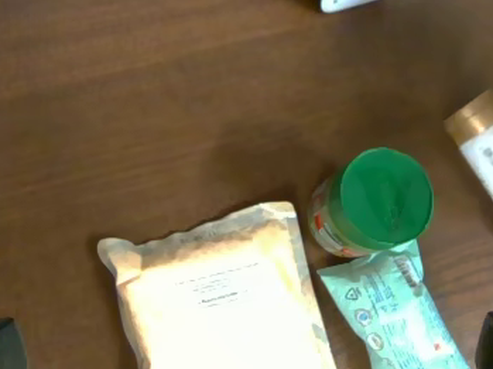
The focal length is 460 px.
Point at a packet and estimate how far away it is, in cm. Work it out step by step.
Pixel: (219, 307)
Endpoints: (137, 356), (320, 314)
Apparent size = sqrt((320 - 137)**2 + (356 - 314)**2) = 188 px
Real size ~ 13.4 cm
Depth = focal length * real size / apparent size = 460 * 13.4 / 188 = 32.8 cm
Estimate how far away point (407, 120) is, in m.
0.414
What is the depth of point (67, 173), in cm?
35.5
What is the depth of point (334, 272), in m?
0.348
